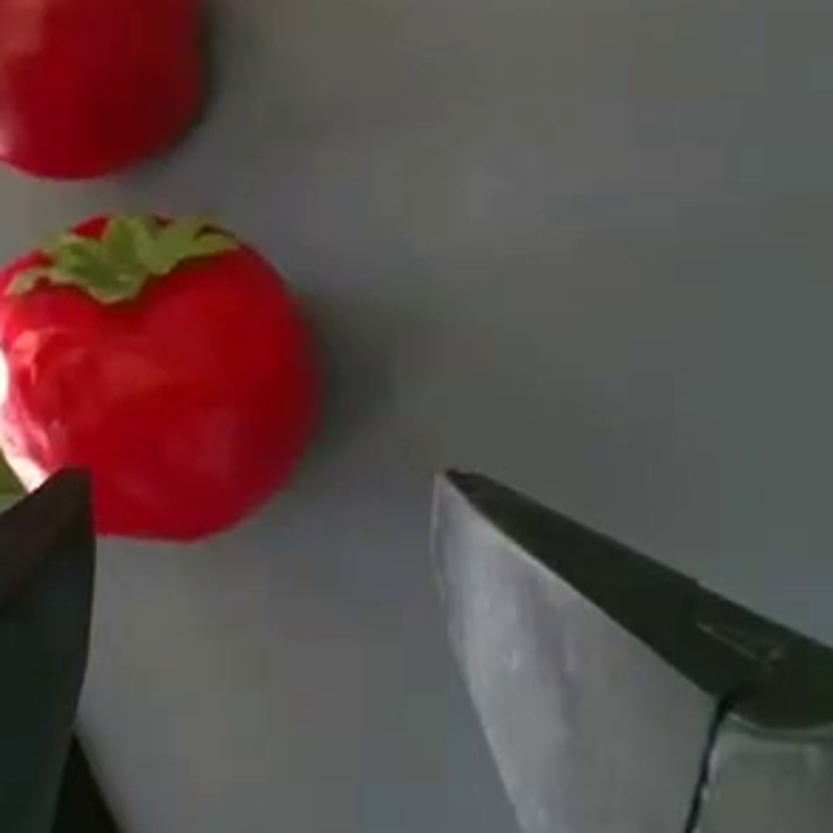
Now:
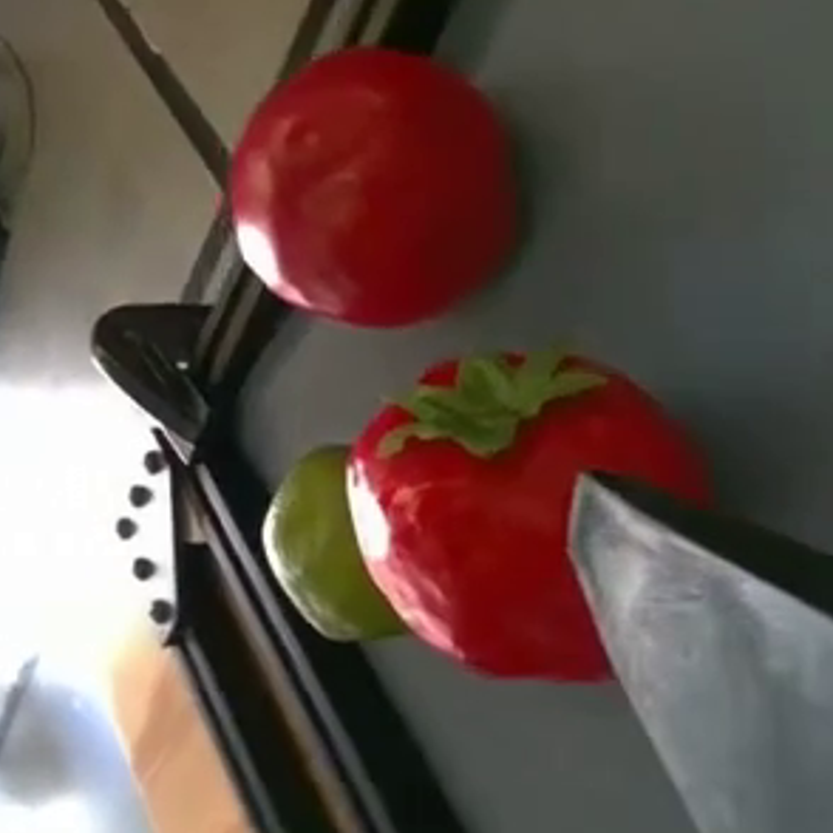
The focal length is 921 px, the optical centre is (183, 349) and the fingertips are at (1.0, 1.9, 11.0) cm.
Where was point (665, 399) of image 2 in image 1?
[292, 279]
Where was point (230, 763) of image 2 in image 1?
out of view
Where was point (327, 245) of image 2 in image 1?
out of view
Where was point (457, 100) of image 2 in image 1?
out of view
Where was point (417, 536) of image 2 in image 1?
[32, 383]
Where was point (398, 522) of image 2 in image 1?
[15, 367]
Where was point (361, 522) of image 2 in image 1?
out of view
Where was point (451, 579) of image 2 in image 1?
[60, 429]
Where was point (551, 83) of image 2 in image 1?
out of view
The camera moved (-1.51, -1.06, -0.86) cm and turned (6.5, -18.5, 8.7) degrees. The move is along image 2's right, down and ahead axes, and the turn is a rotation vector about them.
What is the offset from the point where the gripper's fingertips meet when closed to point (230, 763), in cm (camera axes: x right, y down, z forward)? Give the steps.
Match in image 1: out of view, so can't triangulate
Depth ≈ 32.9 cm
Right of the camera = (x - centre x) * depth / focal length = (230 - 183) * 32.9 / 921 = 1.7 cm
Down from the camera = (y - centre y) * depth / focal length = (763 - 349) * 32.9 / 921 = 14.8 cm
Offset = (right, down, depth) - fingertips = (1.7, 14.8, 32.9) - (1.0, 1.9, 11.0) = (0.7, 12.9, 21.9) cm
Between the fingers? no
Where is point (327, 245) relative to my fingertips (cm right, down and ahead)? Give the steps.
Match in image 1: out of view, so can't triangulate
Depth ≈ 21.1 cm
Right of the camera = (x - centre x) * depth / focal length = (327 - 183) * 21.1 / 921 = 3.3 cm
Down from the camera = (y - centre y) * depth / focal length = (245 - 349) * 21.1 / 921 = -2.4 cm
Offset = (right, down, depth) - fingertips = (3.3, -2.4, 21.1) - (1.0, 1.9, 11.0) = (2.3, -4.3, 10.1) cm
Between the fingers? no
